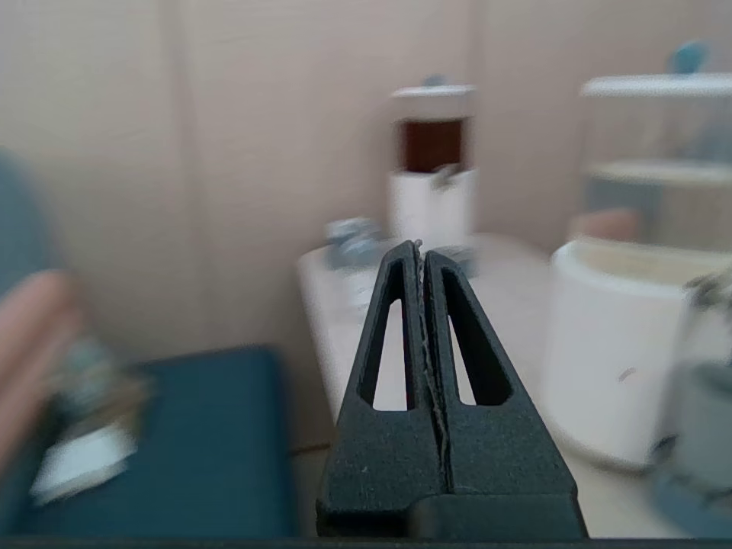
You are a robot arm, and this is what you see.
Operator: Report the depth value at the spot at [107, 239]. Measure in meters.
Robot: Around 1.34 m
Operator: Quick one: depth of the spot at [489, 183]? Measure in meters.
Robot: Around 1.59 m
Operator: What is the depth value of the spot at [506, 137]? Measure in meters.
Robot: Around 1.55 m
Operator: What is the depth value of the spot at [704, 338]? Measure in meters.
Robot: Around 0.52 m
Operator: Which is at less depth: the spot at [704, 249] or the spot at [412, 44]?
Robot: The spot at [704, 249]
